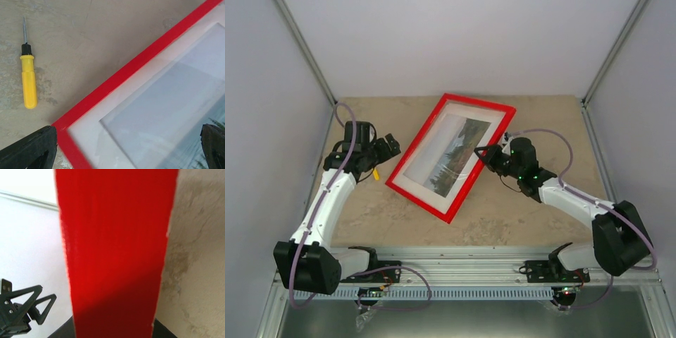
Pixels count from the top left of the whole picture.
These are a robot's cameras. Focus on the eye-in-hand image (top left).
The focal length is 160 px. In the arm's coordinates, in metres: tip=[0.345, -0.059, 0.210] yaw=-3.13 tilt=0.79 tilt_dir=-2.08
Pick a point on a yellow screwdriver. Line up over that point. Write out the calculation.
Yellow screwdriver: pixel (28, 87)
Going straight down, the gripper lands at: (80, 121)
Gap right in the image ≈ -0.078 m
Gap up in the image ≈ 0.051 m
Image right, in the arm's axes = (cos(yaw), sin(yaw)) = (cos(-3.13), sin(-3.13)) = (-1.000, -0.012)
Image up, in the arm's axes = (-sin(yaw), cos(yaw)) = (0.012, -1.000)
Move = gap right * image right + gap up * image up = -0.078 * (-1.000, -0.012) + 0.051 * (0.012, -1.000) = (0.079, -0.050) m
New position = tip + move = (0.345, -0.059) + (0.079, -0.050) = (0.424, -0.109) m
Distance to move = sqrt(0.079^2 + (-0.050)^2) = 0.093 m
Already lined up (within 0.02 m)? 0.093 >= 0.02, so no
